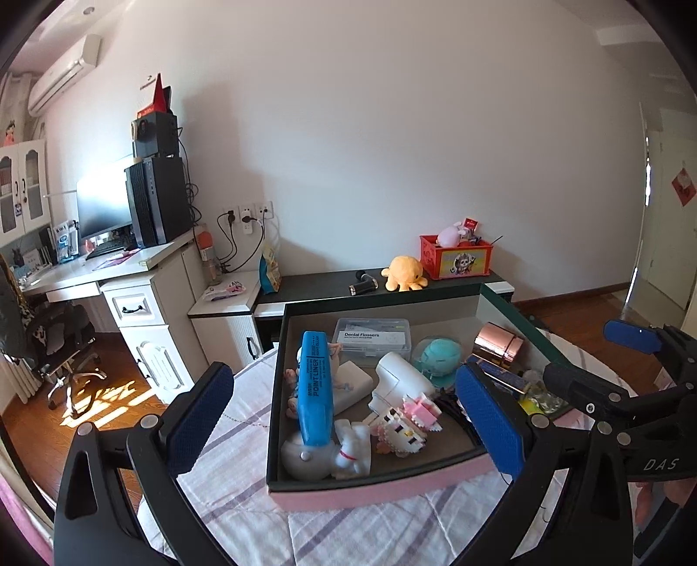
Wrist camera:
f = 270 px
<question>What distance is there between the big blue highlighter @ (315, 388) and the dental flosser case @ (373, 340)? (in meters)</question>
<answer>0.119 m</answer>
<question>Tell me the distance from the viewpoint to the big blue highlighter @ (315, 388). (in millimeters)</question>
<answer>188 mm</answer>
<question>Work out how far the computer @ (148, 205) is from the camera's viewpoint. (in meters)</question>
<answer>0.843 m</answer>
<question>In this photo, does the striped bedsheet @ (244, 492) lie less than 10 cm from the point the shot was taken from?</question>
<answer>No</answer>
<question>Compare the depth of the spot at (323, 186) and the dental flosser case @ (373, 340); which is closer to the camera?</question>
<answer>The dental flosser case @ (373, 340)</answer>
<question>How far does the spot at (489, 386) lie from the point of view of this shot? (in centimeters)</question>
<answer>8.3 cm</answer>
